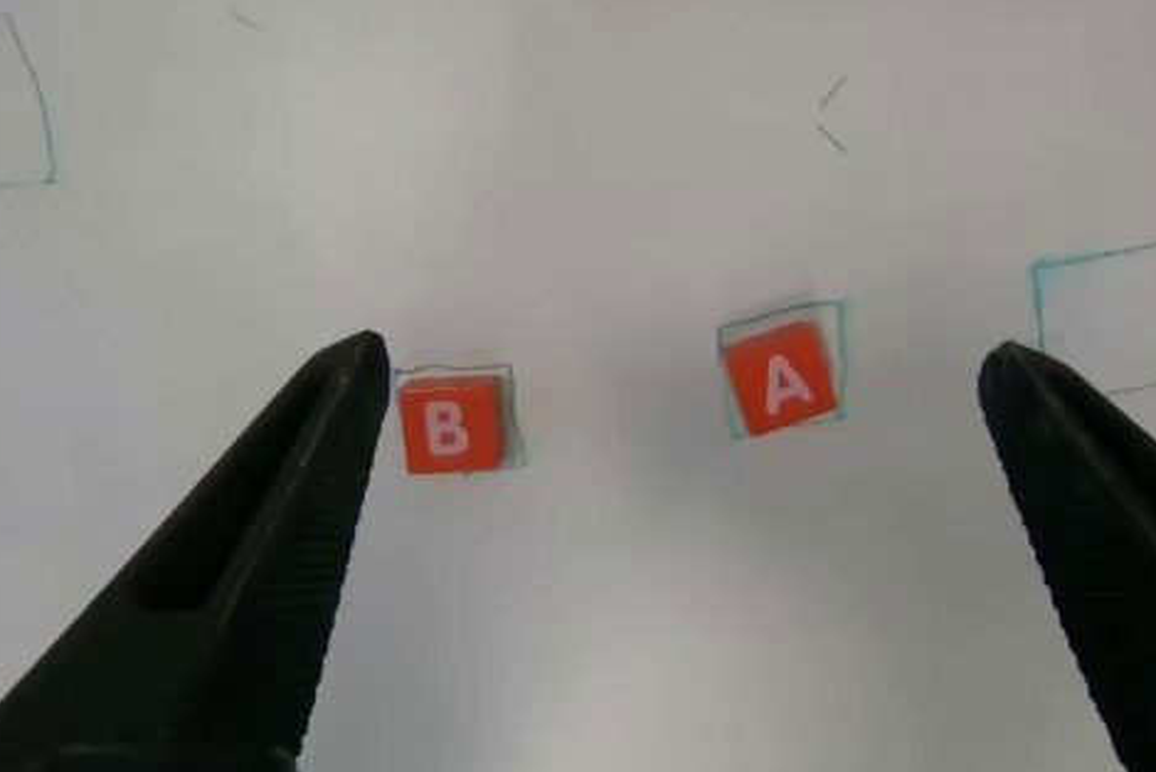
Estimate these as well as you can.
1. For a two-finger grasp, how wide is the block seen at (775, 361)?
About 1.2 in
